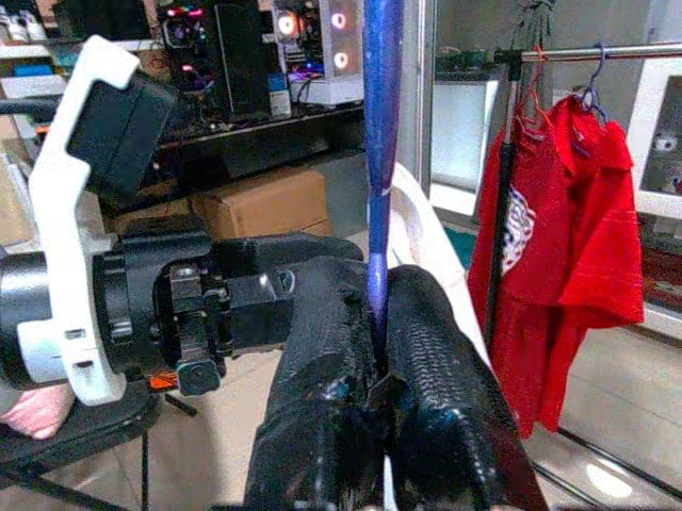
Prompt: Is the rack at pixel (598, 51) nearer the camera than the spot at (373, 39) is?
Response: no

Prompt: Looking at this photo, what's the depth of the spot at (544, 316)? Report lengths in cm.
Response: 80.7 cm

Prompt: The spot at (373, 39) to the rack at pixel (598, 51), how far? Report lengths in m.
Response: 0.894 m

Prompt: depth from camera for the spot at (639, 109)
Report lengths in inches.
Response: 43.2 in

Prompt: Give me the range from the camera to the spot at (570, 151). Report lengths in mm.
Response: 750 mm

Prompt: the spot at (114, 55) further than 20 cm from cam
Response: no

